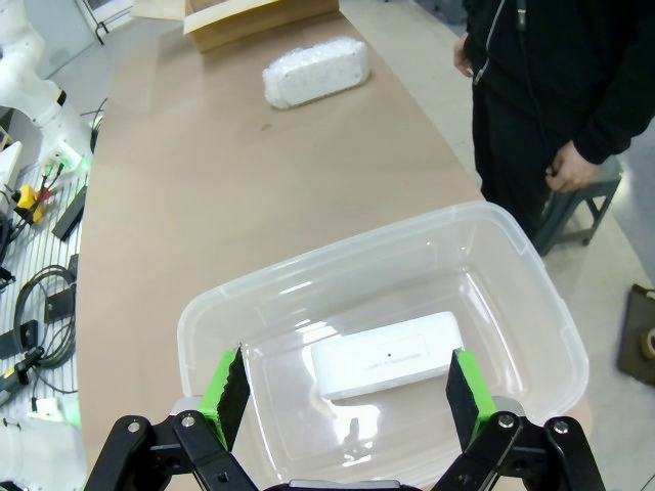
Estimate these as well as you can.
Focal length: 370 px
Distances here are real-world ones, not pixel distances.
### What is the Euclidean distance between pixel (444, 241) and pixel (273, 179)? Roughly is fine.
26 cm

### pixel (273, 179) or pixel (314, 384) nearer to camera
pixel (314, 384)

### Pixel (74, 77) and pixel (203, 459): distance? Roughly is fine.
415 cm

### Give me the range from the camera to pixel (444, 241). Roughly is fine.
36 cm

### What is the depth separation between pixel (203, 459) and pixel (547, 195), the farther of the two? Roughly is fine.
60 cm

